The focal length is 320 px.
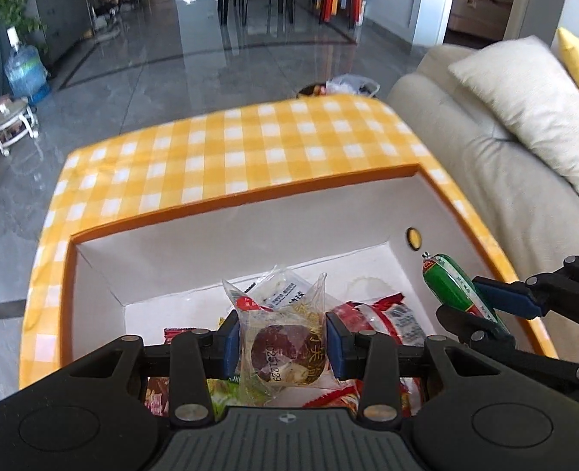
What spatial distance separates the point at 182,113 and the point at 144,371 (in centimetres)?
139.8

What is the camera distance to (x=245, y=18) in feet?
7.306

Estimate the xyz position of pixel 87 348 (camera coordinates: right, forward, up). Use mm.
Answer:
(-139, 180, -77)

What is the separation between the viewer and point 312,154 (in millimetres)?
433

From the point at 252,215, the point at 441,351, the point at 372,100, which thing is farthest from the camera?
the point at 372,100

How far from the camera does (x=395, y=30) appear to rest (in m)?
1.931

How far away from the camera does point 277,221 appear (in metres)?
0.256

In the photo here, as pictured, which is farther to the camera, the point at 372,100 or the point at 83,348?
the point at 372,100

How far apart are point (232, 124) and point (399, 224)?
303 millimetres

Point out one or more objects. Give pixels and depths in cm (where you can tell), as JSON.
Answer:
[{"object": "white cushion", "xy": [535, 114], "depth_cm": 43.8}, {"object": "orange box", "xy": [243, 209], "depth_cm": 23.4}, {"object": "sausage", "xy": [451, 289], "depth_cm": 16.7}, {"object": "clear-wrapped brown pastry", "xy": [286, 349]}, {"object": "water bottle", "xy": [25, 71]}, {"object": "yellow checked cloth", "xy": [243, 157], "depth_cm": 42.5}]

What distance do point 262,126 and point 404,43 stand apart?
2.042m

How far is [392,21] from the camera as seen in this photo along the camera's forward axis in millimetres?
1920

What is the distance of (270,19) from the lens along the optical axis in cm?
232.0

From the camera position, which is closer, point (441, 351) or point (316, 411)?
point (316, 411)

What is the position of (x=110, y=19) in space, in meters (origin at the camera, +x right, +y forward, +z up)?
(-2.124, 2.748, 2.600)

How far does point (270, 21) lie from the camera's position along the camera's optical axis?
2.268 meters

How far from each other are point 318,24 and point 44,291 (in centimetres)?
270.7

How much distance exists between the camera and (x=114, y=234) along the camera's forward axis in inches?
8.24
